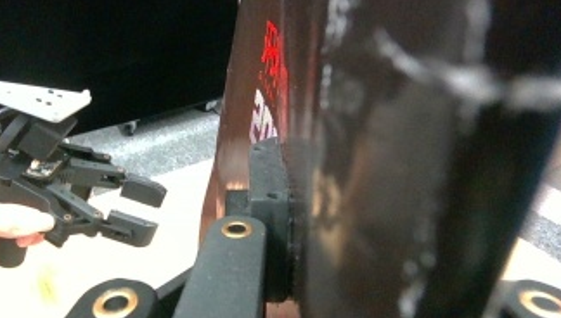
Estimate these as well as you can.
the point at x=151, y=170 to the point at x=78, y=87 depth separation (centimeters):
20.9
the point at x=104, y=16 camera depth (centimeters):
116.7
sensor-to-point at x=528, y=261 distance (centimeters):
43.4
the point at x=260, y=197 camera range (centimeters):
8.5
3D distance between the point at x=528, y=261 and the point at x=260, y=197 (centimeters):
45.6
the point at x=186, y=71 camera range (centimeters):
150.3
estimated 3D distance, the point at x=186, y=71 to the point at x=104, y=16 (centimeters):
39.9
